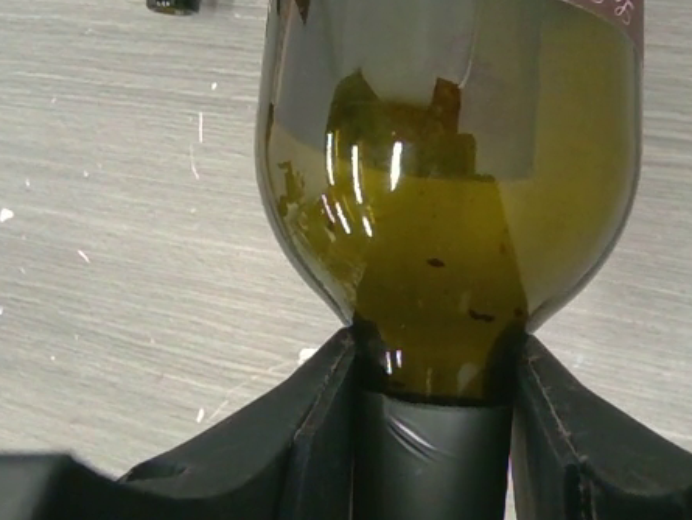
(1) What distance is there between pixel x=481, y=145 and pixel x=84, y=349 (inches)?
Solution: The 3D distance between pixel x=481, y=145 and pixel x=84, y=349 comes to 15.6 in.
(2) How long would a straight line from pixel x=400, y=307 to pixel x=202, y=203 be (inches)?
Solution: Taking depth into account, pixel x=400, y=307 and pixel x=202, y=203 are 12.3 in apart.
(3) Quick one: depth of pixel x=481, y=145 (inches)?
Solution: From the viewpoint of this photo, pixel x=481, y=145 is 4.1 in away.
(4) From this vantage point, how far off is pixel x=400, y=307 (inches)?
Solution: The camera's distance to pixel x=400, y=307 comes out to 4.4 in.
(5) Give me the depth of pixel x=290, y=481. (in inches)
Solution: From the lens, pixel x=290, y=481 is about 3.2 in away.
